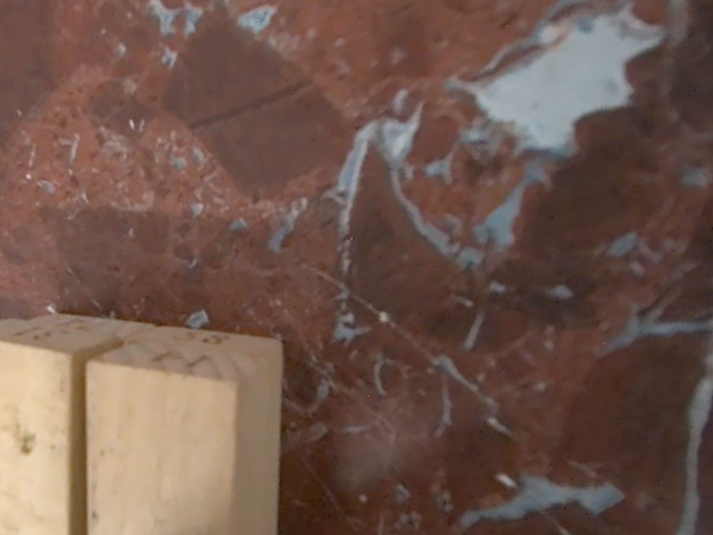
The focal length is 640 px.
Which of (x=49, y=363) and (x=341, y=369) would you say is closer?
(x=49, y=363)

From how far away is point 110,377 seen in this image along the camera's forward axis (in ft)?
0.29

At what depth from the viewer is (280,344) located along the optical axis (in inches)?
4.39

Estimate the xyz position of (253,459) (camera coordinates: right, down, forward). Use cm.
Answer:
(-1.6, 2.7, 9.6)

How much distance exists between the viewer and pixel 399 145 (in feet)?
0.35

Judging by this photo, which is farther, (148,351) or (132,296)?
(132,296)

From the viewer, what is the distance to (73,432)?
0.09 metres

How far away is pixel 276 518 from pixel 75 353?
0.149 ft

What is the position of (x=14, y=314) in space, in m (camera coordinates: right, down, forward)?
(-0.073, 0.009, 0.125)

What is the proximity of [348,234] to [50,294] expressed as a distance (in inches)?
2.47

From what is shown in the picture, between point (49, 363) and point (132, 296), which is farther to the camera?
point (132, 296)

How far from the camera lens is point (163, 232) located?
11.6 centimetres

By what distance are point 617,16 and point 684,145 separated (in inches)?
0.72

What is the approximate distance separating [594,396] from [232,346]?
53mm

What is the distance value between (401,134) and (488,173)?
0.046 feet

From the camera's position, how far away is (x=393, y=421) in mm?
110

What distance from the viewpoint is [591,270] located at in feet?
0.34

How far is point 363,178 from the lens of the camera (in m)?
0.11

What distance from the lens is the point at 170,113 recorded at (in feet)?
0.38

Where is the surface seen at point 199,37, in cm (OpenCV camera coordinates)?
(-2.8, -3.8, 11.2)
